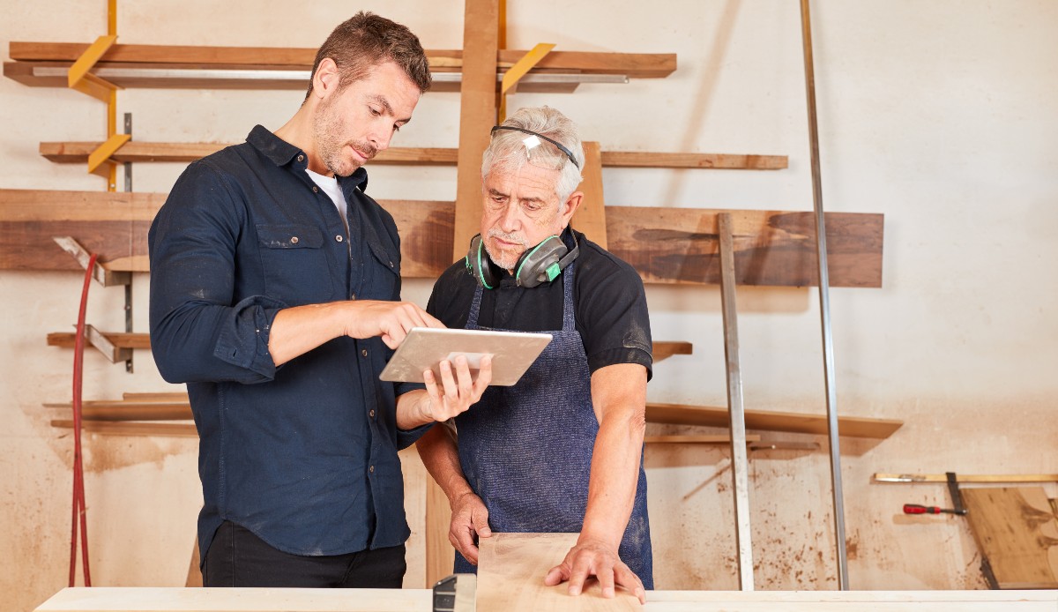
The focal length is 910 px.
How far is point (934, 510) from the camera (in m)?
3.55
